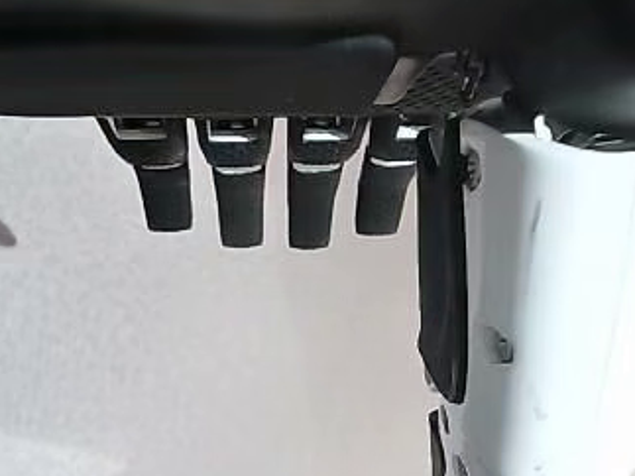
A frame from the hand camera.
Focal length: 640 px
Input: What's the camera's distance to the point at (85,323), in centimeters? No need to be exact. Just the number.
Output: 65
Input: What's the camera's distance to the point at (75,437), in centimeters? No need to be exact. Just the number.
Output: 64
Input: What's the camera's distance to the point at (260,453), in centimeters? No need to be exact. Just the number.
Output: 83
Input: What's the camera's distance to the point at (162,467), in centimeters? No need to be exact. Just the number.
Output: 71
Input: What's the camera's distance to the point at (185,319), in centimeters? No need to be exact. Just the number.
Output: 75
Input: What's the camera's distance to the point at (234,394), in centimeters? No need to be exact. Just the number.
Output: 80
